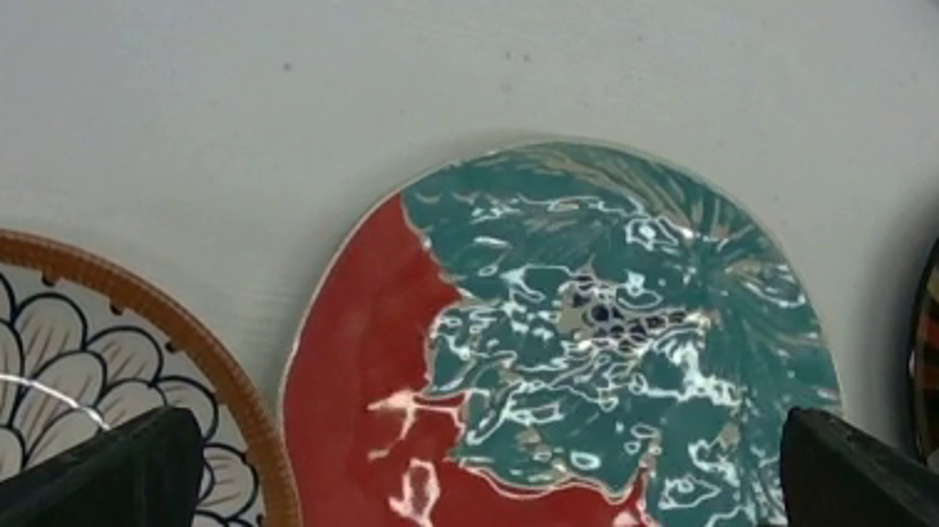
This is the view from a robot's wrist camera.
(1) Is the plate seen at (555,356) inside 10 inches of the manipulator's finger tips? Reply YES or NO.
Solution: YES
